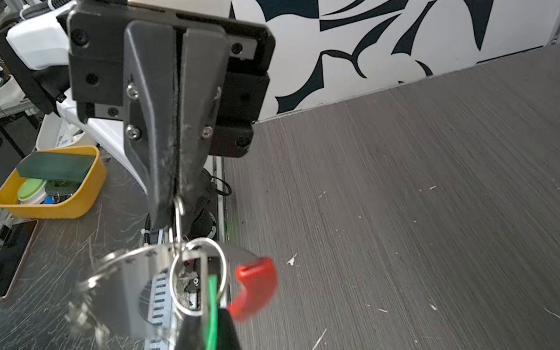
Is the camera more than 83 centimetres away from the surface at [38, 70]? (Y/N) N
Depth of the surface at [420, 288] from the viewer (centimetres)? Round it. Maybe 48 centimetres.
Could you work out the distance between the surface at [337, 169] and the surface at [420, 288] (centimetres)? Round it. It comes to 21 centimetres.
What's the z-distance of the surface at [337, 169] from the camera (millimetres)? The depth is 612 millimetres.
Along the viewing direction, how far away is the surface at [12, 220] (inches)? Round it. Somewhere near 24 inches.
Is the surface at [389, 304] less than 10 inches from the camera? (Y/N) N
